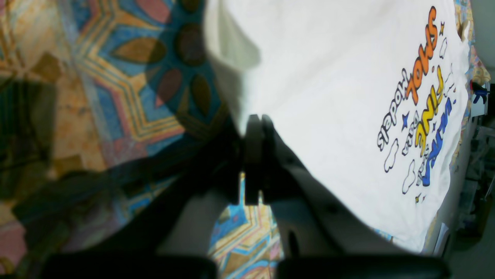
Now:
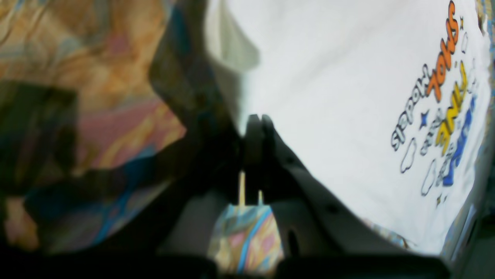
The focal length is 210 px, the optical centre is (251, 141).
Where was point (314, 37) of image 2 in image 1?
[268, 105]
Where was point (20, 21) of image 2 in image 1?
out of view
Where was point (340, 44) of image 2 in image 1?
[298, 107]
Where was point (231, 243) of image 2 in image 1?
out of view
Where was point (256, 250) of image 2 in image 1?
out of view
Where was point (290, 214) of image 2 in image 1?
on the gripper
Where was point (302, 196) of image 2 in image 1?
on the gripper
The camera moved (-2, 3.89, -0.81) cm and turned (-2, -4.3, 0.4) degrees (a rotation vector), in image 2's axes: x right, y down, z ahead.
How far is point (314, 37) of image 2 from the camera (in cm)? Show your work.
Same point in image 1: (268, 105)
Lens distortion: small
Corrected for the turn = (268, 105) rotated by (2, 4.3, -0.4) degrees = (284, 97)
Disparity in y = 97 - 37 = 60 px
Pixels from centre = 97 - 141 = -44 px
Depth = (focal length × move down - pixels from centre × move ahead) / disparity = (210 × 3.89 - (-44) × (-0.81)) / 60 = (816.9 - 35.64) / 60 = 781.26 / 60 = 13.0 cm
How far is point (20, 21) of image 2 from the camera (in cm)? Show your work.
Same point in image 1: out of view, so can't triangulate
Estimated depth ≈ 6.4 cm
